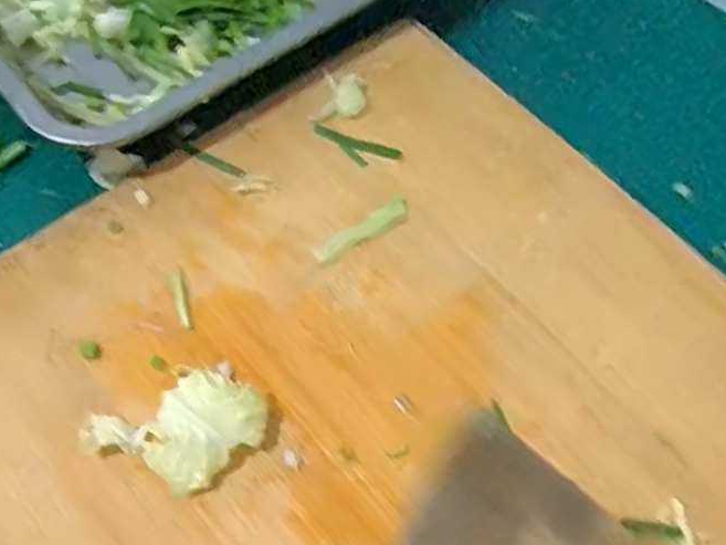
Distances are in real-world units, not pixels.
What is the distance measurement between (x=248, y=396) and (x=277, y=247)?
0.311 feet

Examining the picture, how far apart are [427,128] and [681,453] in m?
0.212

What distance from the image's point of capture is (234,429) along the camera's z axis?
0.324 metres

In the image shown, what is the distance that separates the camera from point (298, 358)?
36.4 cm

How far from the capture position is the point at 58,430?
1.109 feet

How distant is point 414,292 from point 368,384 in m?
0.056

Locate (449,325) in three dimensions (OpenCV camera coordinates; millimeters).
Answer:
(41, 27, 382)

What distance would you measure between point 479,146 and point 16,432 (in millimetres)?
280

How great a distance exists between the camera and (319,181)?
41.9 cm

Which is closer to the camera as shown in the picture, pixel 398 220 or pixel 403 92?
pixel 398 220

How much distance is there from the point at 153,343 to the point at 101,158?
0.118 m

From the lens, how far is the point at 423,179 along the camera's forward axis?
0.425m

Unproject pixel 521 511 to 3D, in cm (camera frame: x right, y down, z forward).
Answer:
(6.8, 10.5, 33.4)

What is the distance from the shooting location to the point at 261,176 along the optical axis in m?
0.415

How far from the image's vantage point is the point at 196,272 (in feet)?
1.262

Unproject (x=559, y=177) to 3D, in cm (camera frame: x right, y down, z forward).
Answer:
(10.1, -4.7, 43.0)

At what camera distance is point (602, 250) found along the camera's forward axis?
1.351ft

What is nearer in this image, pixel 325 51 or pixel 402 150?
pixel 402 150

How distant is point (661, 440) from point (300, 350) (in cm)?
17.1

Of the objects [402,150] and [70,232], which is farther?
[402,150]

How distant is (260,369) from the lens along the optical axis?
1.188 ft

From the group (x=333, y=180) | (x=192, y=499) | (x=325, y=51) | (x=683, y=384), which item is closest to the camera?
(x=192, y=499)

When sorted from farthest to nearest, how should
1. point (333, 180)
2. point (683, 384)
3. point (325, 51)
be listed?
1. point (325, 51)
2. point (333, 180)
3. point (683, 384)
